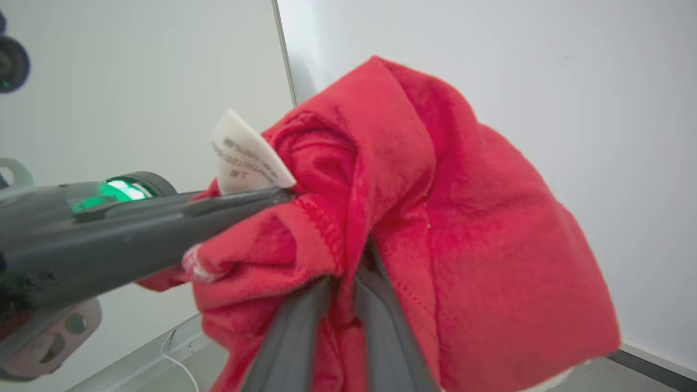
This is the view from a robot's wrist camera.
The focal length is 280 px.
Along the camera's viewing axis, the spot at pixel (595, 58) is 17.5in out.
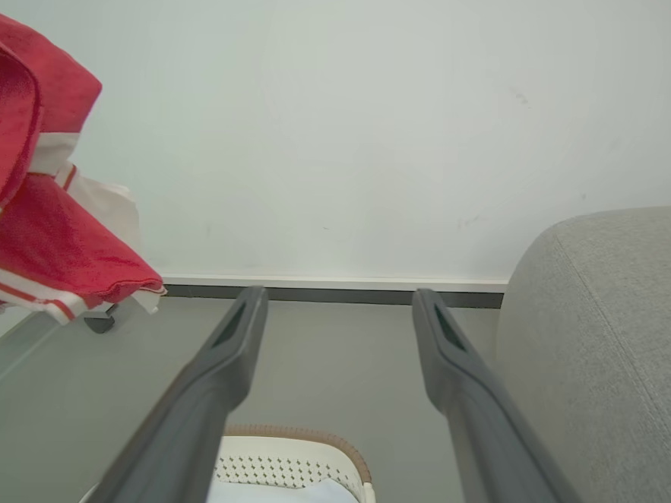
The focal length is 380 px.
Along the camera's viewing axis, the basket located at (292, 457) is 17.7in out.
